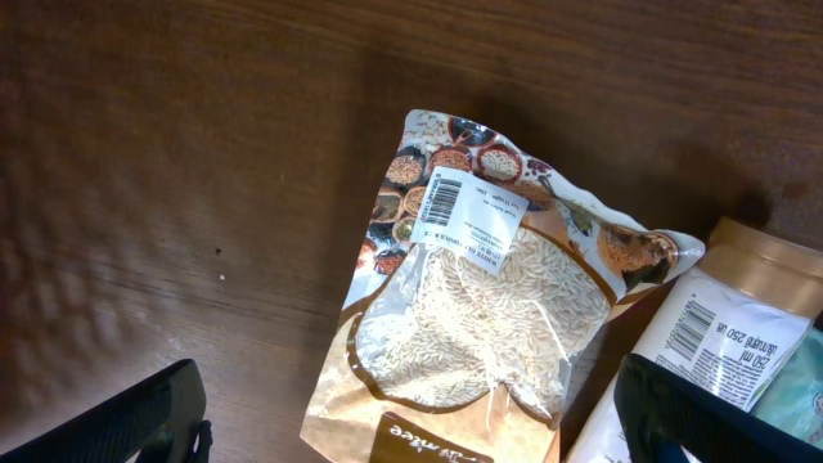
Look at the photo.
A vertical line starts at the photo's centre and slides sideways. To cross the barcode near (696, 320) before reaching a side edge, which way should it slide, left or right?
right
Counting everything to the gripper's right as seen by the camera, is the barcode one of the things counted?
yes
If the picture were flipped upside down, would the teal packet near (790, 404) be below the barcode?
no
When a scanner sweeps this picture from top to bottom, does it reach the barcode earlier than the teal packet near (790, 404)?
yes
